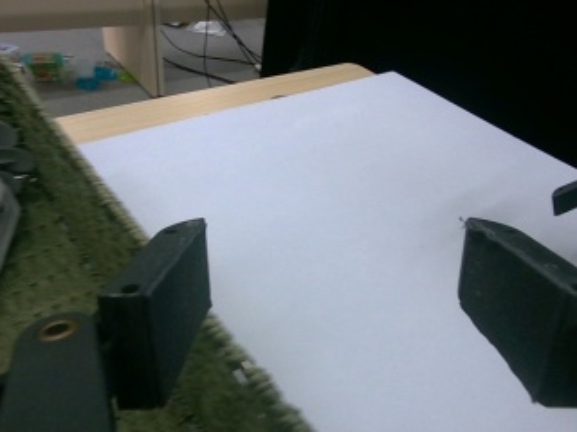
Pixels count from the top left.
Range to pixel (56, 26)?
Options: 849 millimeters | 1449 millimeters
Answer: 1449 millimeters
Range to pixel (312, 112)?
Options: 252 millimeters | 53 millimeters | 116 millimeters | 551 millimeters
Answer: 551 millimeters
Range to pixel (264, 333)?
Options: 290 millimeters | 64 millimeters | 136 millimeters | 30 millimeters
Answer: 290 millimeters
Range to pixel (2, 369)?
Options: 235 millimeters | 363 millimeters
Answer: 235 millimeters
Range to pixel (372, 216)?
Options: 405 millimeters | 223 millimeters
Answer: 405 millimeters
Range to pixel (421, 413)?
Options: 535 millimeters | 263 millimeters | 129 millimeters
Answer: 263 millimeters
